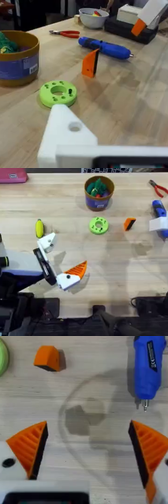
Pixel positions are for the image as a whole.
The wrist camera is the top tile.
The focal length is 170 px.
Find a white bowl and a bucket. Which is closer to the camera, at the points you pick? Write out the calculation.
White bowl: at (93, 18), depth ≈ 80.3 cm
Bucket: at (9, 56), depth ≈ 36.5 cm
Compare the depths: 36.5 < 80.3
Closer to the camera: bucket
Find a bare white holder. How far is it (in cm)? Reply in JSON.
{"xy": [65, 135], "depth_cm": 12.5}
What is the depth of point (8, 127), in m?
0.331
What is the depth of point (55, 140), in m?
0.120
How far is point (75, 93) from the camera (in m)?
0.407
